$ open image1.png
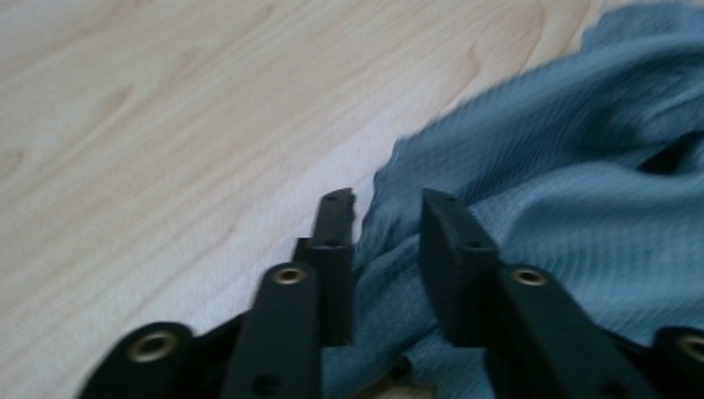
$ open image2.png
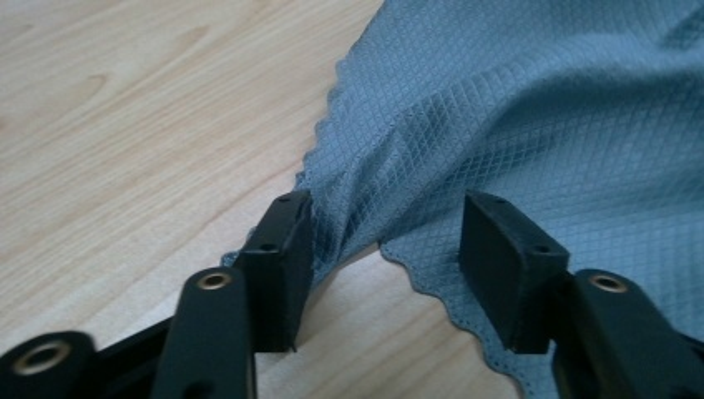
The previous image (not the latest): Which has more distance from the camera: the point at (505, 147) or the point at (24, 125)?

point at (24, 125)

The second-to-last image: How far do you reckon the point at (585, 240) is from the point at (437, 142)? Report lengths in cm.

5.1

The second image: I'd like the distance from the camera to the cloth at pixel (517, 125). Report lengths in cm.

10.0

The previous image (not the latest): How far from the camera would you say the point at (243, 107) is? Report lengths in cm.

16.0

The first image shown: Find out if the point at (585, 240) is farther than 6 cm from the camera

Yes

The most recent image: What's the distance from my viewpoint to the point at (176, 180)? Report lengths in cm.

13.0

